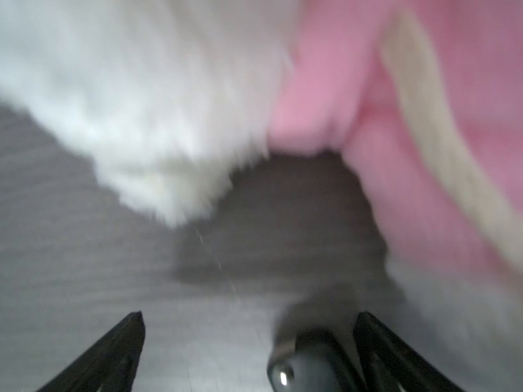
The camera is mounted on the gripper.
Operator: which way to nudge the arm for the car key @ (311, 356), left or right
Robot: Right.
